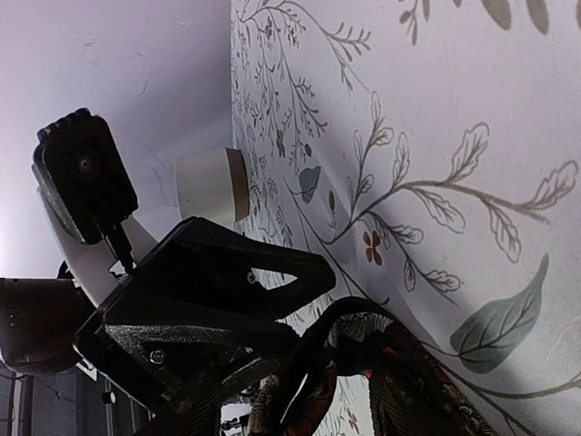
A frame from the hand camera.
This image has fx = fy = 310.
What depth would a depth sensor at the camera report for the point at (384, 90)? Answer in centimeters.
7.7 cm
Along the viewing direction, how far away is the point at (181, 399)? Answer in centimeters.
6.8 cm
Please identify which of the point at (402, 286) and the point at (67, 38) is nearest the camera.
The point at (402, 286)
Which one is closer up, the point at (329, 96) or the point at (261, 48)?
The point at (329, 96)
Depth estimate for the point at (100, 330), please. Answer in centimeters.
11.6 cm
